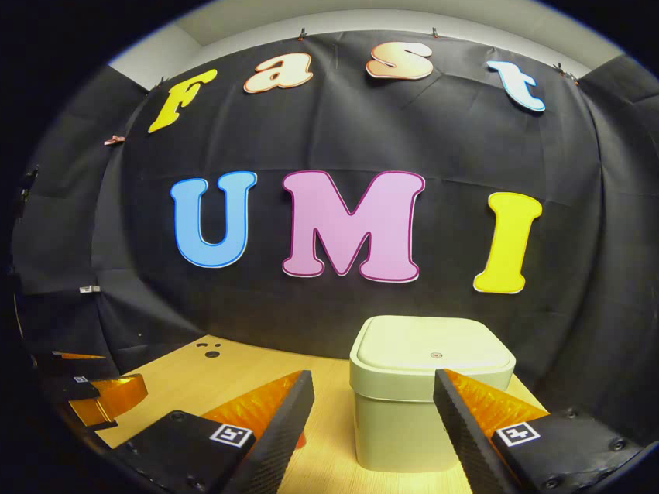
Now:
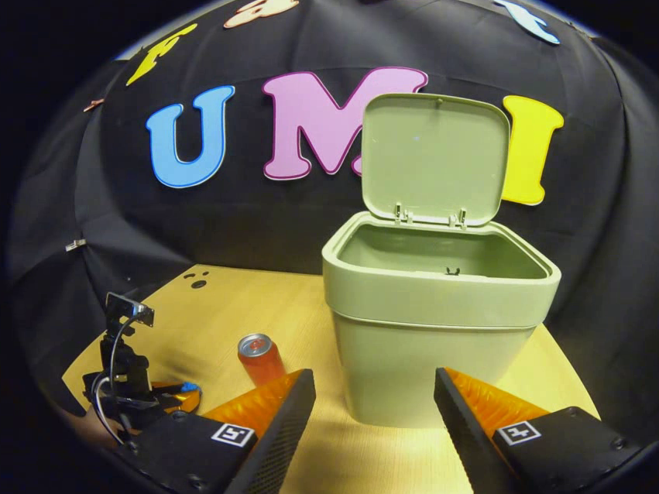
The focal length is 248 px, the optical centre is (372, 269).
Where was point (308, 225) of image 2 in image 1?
[318, 317]
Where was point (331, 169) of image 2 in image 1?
[341, 272]
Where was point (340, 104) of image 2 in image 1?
[350, 210]
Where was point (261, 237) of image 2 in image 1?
[274, 321]
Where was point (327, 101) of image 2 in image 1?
[339, 205]
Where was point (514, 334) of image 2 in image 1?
hidden
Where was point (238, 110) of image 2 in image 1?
[259, 198]
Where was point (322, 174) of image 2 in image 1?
[333, 275]
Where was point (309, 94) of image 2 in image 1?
[323, 197]
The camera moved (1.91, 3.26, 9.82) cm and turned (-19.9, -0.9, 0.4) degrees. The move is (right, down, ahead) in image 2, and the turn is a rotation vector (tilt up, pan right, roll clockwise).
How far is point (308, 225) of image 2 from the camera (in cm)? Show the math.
In image 1: (318, 317)
Lens distortion: too large to triangulate
Estimated depth: about 60.2 cm
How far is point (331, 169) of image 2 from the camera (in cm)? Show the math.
In image 1: (341, 272)
Lens distortion: too large to triangulate
Estimated depth: about 49.0 cm
